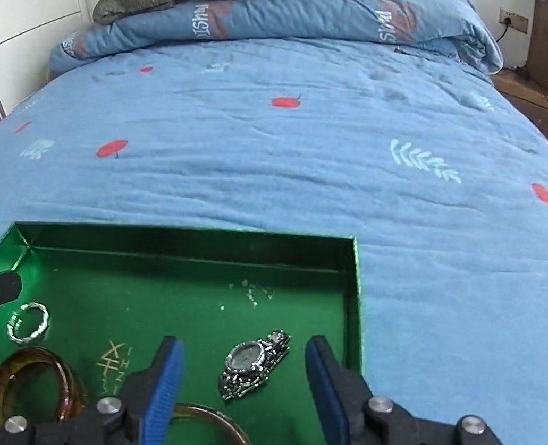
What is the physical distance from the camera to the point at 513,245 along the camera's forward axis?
0.813ft

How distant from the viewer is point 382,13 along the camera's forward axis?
0.772 m

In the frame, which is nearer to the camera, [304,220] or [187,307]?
[187,307]

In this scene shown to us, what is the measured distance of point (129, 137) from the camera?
0.408m

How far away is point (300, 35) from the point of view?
841mm

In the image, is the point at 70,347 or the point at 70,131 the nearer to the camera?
the point at 70,347

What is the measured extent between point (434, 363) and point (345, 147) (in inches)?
10.17

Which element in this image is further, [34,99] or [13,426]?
[34,99]

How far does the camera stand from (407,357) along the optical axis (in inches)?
7.03

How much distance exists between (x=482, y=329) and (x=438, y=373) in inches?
2.08

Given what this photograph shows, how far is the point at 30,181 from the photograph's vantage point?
1.151 feet

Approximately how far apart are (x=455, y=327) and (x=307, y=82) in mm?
472

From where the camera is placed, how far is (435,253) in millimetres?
243

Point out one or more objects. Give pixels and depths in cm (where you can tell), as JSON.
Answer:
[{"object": "twisted silver bracelet", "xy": [29, 322]}, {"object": "amber bangle", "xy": [34, 393]}, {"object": "shiny green tray", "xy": [196, 247], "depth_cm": 22.6}, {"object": "silver watch", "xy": [253, 364], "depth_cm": 16.1}]

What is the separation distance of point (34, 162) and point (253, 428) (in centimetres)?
47.4

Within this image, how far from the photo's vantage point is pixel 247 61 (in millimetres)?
649

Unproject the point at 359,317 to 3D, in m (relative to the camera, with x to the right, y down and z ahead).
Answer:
(0.046, 0.049, 0.163)

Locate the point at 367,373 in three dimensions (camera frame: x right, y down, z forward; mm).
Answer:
(57, 87, 172)
